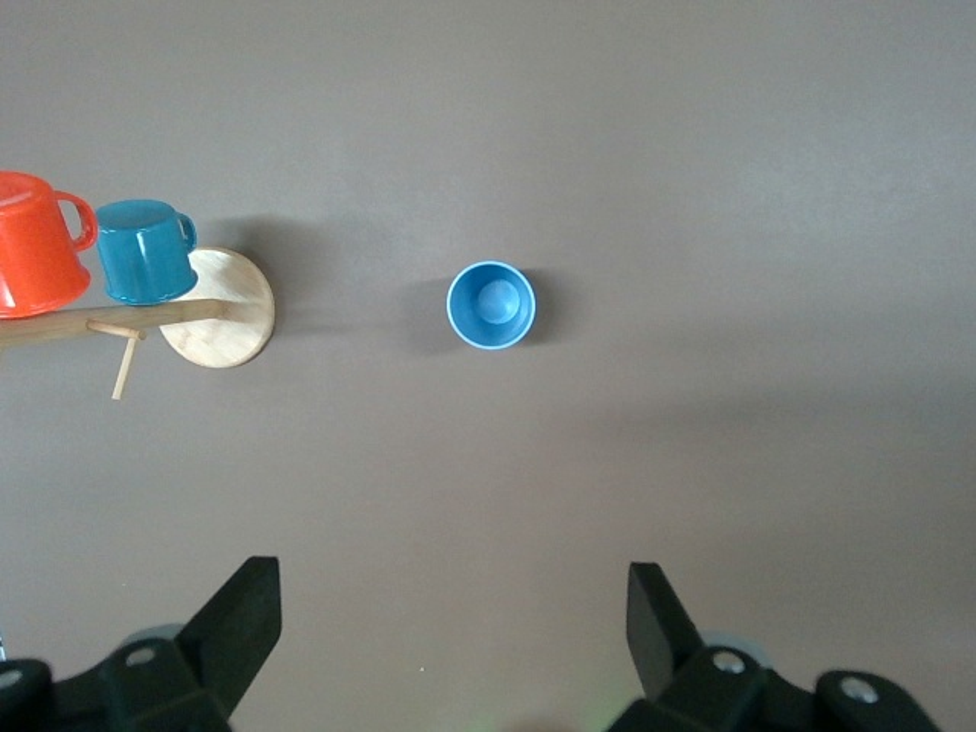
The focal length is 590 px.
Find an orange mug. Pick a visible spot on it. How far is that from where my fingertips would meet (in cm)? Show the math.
Where the fingertips would meet: at (455, 596), depth ≈ 16.4 cm
Orange mug: at (38, 244), depth ≈ 37.2 cm
Forward = object depth - fingertip depth = 37.2 - 16.4 = 20.8 cm
Right of the fingertips ≈ -27.8 cm
Down from the fingertips ≈ -14.3 cm
Distance = √(forward² + right² + down²) = √(20.8² + (-27.8)² + (-14.3)²) = 37.5 cm
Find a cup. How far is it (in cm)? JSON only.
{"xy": [491, 305], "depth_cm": 62.7}
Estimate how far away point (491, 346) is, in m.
0.541
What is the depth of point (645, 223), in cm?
60.7
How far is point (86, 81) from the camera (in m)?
0.616
